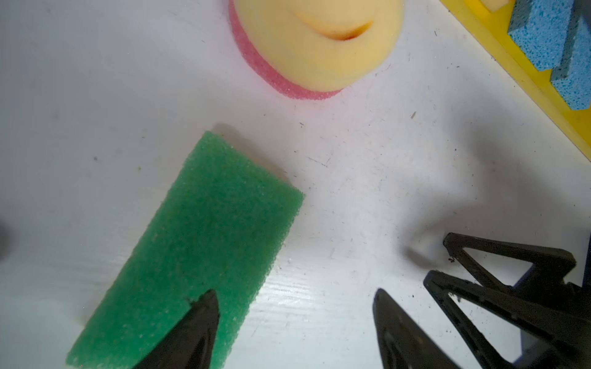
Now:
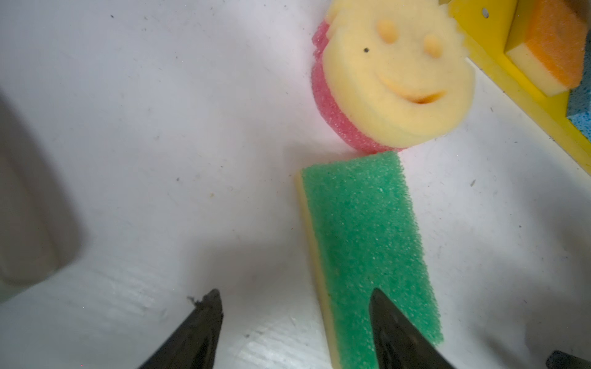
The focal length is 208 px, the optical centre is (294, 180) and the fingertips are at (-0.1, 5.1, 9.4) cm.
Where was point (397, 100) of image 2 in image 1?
[317, 40]
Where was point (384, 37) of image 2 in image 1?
out of view
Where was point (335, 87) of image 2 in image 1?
[249, 31]
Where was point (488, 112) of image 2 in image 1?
[432, 36]
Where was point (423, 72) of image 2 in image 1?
[346, 2]
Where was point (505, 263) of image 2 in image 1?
[439, 184]
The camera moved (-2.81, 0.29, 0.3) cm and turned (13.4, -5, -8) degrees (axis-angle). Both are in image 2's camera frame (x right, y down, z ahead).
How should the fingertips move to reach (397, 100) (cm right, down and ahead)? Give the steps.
Match in image 1: (317, 40)
Lens distortion: small
Without the rotation = (317, 40) rotated by (-13.4, 5, 8) degrees = (346, 105)
Parallax in x = 346 - 397 = -51 px
Pixels from centre = 346 - 294 = 52 px
Depth = (focal length · move right - pixels from centre · move ahead) / parallax = (208 · (-2.81) - 52 · 0.3) / (-51) = (-584.48 - 15.6) / (-51) = -600.08 / (-51) = 11.8 cm
Right of the camera ≈ 5.9 cm
Down from the camera ≈ -4.2 cm
From the fingertips = (right, down, depth) - fingertips = (5.9, -4.2, 11.8) - (-0.1, 5.1, 9.4) = (6.0, -9.3, 2.4) cm
Would the fingertips close on that exact spot? no
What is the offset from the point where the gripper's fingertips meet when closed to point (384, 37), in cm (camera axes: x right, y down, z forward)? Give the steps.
Match in image 1: out of view, so can't triangulate
Estimated depth ≈ 12.1 cm
Right of the camera ≈ 5.3 cm
Down from the camera ≈ -7.8 cm
From the fingertips = (right, down, depth) - fingertips = (5.3, -7.8, 12.1) - (-0.1, 5.1, 9.4) = (5.4, -12.9, 2.7) cm
Would the fingertips close on that exact spot? no
